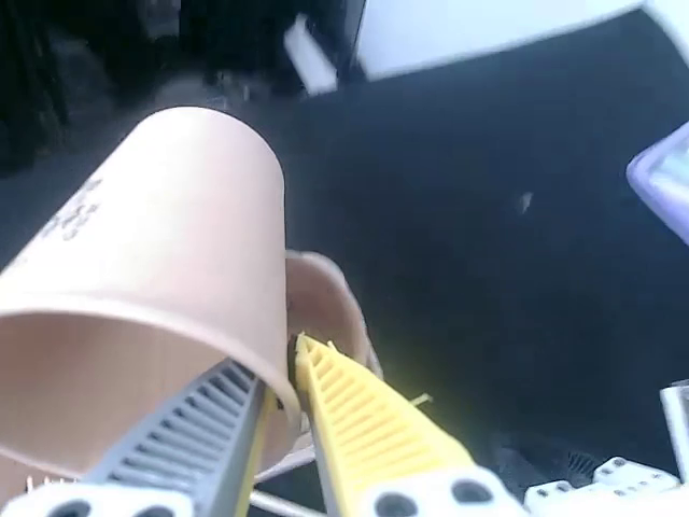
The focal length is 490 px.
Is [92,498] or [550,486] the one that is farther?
[550,486]

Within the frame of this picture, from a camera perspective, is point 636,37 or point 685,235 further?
point 636,37

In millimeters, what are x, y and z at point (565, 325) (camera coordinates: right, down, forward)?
(187, 59, 393)

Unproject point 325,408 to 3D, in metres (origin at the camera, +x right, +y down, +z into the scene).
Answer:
(-0.001, 0.033, 0.102)

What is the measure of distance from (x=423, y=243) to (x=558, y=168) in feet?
0.520

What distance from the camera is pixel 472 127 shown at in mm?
469

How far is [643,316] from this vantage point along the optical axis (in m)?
0.403

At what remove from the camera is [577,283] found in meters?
0.410

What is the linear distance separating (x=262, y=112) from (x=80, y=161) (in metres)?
0.163

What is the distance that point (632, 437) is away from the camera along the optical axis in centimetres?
36.0

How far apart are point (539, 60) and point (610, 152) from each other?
0.124 m

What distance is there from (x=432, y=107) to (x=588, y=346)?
25.4 cm

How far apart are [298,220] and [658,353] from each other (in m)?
0.307

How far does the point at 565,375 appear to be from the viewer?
0.376m

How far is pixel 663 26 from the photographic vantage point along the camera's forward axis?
0.561 m

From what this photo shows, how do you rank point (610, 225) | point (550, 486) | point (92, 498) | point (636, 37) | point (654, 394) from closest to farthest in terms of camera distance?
point (92, 498)
point (550, 486)
point (654, 394)
point (610, 225)
point (636, 37)

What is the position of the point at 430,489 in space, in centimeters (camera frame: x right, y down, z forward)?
(1.5, 3.6, 7.4)

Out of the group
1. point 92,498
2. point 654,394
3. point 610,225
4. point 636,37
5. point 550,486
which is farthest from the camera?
point 636,37

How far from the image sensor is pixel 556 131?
0.476 meters

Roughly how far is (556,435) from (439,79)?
33.9 cm

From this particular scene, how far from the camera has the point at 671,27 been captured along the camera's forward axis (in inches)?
22.12

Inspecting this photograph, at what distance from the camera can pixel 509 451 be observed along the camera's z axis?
0.301 m

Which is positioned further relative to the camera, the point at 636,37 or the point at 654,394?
the point at 636,37
